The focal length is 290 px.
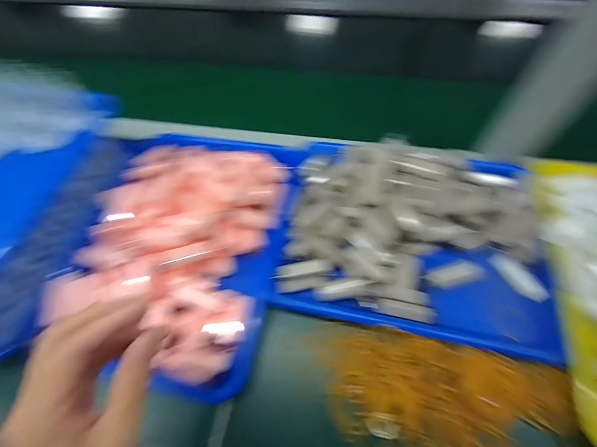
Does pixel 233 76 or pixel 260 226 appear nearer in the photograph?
pixel 260 226

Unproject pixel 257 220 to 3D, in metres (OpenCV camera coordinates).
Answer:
(-0.054, -0.004, 0.379)

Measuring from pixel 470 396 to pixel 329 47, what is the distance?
1.106m

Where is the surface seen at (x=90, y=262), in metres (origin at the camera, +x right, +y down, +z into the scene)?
(-0.250, 0.047, 0.348)

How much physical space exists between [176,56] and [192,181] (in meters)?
0.973

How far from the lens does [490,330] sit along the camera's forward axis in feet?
1.019

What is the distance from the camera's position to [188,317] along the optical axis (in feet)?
1.052

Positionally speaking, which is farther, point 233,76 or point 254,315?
point 233,76

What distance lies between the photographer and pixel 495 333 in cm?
30.8

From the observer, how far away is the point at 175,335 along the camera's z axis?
31.1cm

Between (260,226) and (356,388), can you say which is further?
(260,226)

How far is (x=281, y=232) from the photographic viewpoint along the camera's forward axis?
378mm

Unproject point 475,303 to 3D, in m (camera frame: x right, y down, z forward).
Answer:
(0.197, 0.089, 0.324)

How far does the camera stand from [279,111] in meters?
1.194

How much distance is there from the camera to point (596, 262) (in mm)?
319

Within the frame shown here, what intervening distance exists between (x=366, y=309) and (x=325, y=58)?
1.033 m

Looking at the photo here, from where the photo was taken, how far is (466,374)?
284mm

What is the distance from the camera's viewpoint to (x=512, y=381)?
279 mm

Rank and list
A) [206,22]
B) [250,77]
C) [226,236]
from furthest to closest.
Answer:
[250,77] > [206,22] > [226,236]

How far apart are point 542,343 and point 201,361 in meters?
0.351

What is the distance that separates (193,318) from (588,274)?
434mm

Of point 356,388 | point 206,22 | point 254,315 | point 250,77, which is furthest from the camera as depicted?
point 250,77

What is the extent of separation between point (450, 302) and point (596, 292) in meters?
0.150
